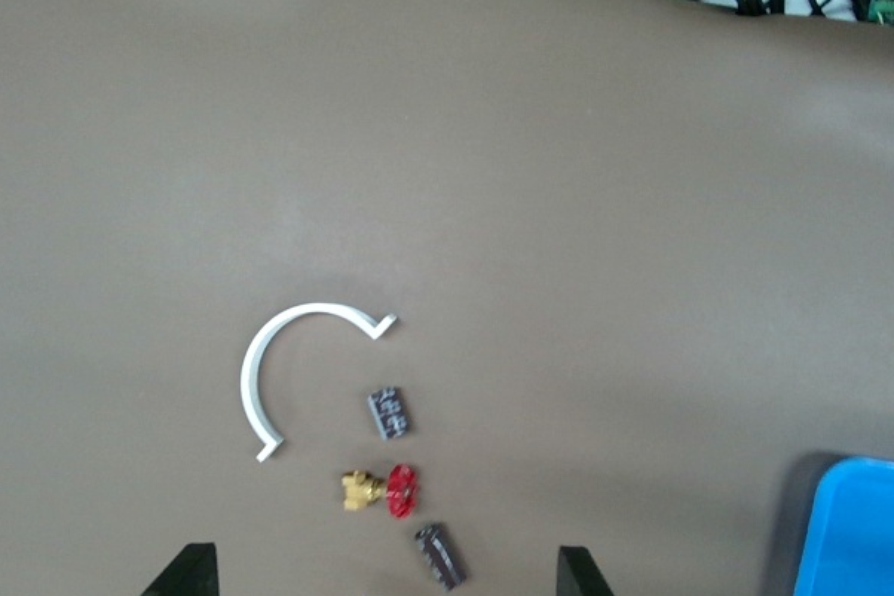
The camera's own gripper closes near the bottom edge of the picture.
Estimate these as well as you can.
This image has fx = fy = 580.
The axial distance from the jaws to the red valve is 39 cm.
